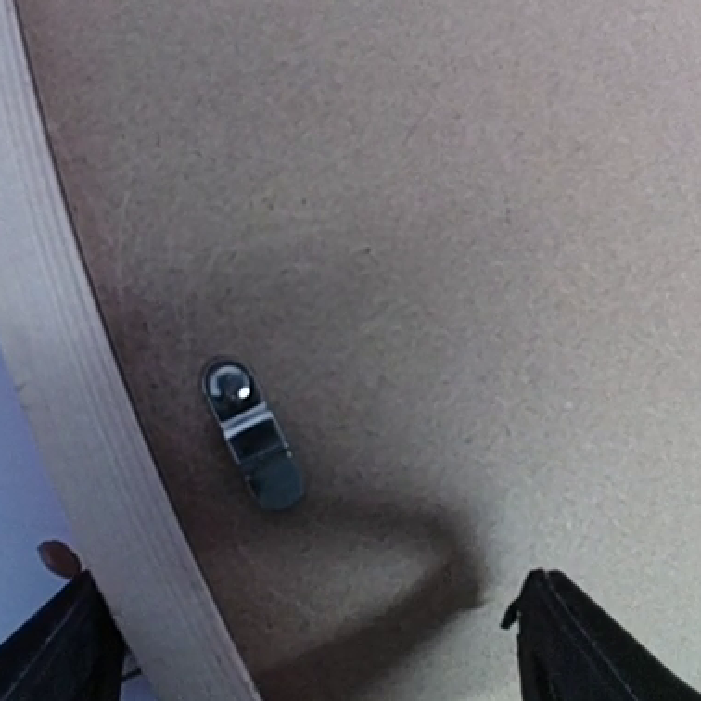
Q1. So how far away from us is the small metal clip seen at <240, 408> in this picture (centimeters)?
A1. Approximately 10.3 centimeters

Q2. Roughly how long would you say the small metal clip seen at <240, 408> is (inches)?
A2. Approximately 1.1 inches

